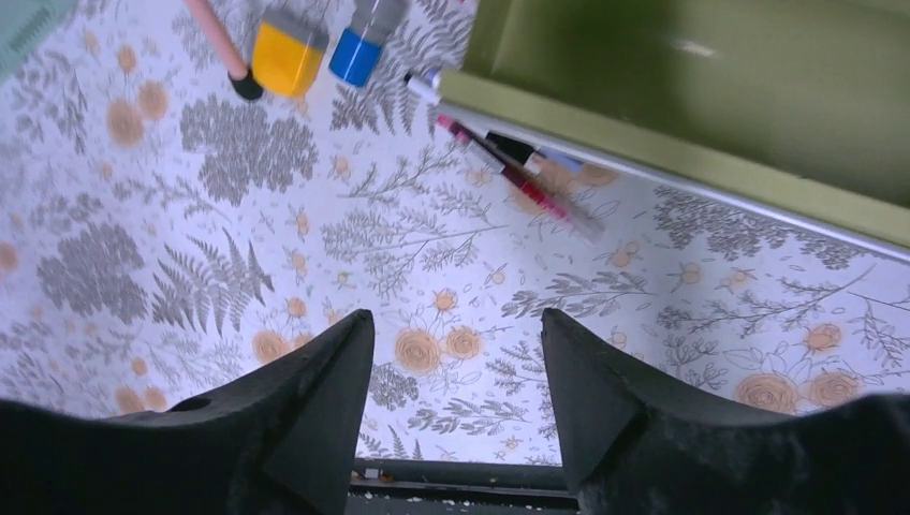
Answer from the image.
Input: Is the gripper currently to the right of the drawer seen at x=734, y=99, so that it must move left?
Output: no
Input: Would the gripper still be short of the drawer seen at x=734, y=99 after advancing 9 centimeters in the direction it points?
Output: yes
